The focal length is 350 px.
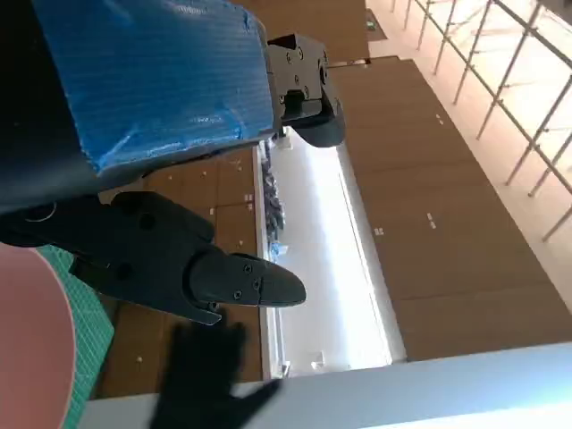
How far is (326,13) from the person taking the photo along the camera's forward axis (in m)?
2.322

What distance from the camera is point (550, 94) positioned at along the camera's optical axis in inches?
113.63

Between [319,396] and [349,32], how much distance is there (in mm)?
2337

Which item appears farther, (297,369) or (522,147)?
(522,147)

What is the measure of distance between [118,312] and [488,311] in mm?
1929

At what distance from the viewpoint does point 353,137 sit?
2601 millimetres

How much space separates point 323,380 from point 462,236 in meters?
1.321

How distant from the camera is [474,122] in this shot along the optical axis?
10.765ft

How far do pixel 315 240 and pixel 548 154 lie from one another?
1.981 m

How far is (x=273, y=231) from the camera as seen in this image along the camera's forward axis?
2542 mm

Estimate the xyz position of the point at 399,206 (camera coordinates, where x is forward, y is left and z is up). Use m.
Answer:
(2.145, -0.699, 0.061)

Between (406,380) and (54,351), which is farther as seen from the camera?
(406,380)

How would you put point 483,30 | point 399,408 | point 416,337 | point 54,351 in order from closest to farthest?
point 54,351
point 399,408
point 416,337
point 483,30

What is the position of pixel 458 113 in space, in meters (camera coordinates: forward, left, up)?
(3.410, -1.697, 1.016)

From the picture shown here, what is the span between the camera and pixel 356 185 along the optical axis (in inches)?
91.73

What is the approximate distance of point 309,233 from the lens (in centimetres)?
256.7

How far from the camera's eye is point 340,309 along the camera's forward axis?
219.4 cm

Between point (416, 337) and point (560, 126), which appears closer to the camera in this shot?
point (416, 337)

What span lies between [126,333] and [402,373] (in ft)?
4.838

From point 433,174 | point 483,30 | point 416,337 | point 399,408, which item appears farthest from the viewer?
point 483,30

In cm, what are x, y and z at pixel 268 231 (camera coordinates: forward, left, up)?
(252.6, 11.7, -10.9)

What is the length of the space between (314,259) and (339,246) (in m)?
0.201

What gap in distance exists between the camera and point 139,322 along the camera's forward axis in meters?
1.906
